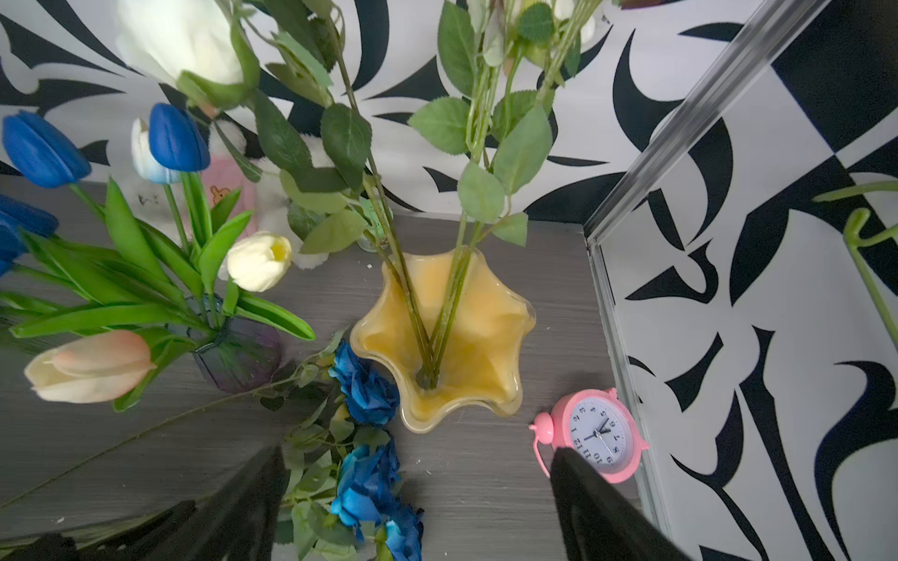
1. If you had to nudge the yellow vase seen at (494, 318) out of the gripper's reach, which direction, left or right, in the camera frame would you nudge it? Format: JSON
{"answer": "right"}
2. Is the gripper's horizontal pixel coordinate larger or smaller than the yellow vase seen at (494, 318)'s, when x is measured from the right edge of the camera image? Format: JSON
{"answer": "larger"}
